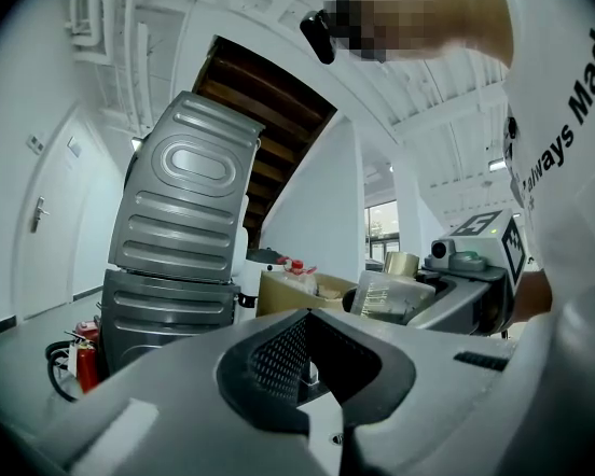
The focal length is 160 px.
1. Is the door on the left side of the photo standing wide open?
No, the door on the left is closed.
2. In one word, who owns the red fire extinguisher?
Unknown
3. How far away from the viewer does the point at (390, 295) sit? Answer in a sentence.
Measured from the camera, the point at (390, 295) is 0.102m away.
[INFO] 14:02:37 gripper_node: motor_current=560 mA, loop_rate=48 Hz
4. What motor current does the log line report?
The log line reports a motor current of 560 mA.
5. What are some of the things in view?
Grey ribbed panels, a staircase, a white door, a fire extinguisher, a box, a wheel and a person's arm.
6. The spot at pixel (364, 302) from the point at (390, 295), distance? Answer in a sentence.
A straight line from the spot at pixel (364, 302) to the point at (390, 295) would be 0.020m long.
